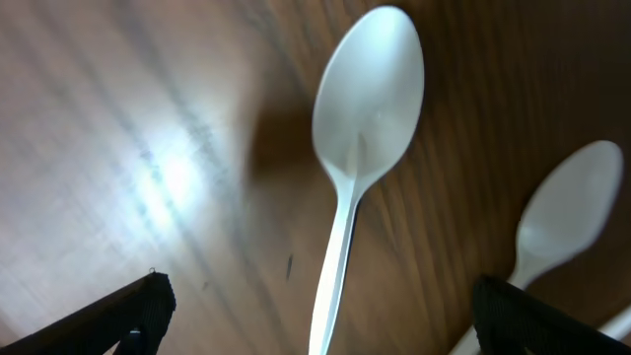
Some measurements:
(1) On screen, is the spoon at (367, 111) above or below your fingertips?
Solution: The spoon at (367, 111) appears above the fingertips in the image.
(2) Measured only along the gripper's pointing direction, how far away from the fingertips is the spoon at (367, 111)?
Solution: 4.4 centimetres along the approach axis.
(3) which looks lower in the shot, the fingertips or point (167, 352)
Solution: In the shot, point (167, 352) appears lower than the fingertips.
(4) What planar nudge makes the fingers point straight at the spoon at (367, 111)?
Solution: Just 1.9 centimetres right and 4.3 centimetres up.
